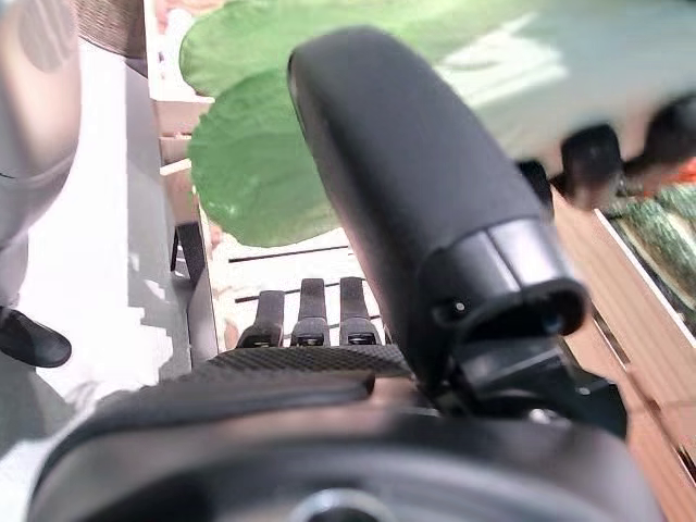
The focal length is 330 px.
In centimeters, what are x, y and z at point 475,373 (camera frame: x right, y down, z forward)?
(2.2, 2.0, 5.6)

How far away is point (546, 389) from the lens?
54mm

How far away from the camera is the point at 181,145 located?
1.775ft

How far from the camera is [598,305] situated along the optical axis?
1.173ft

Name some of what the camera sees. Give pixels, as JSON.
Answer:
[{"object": "green leaf", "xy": [262, 163]}]

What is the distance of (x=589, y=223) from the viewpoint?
359mm

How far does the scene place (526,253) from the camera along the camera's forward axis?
0.172 ft

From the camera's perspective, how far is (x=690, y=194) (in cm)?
32.6

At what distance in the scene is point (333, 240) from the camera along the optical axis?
0.613 metres

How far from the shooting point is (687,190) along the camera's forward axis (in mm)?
332

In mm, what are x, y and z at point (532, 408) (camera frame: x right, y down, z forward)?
(31, 26, 55)
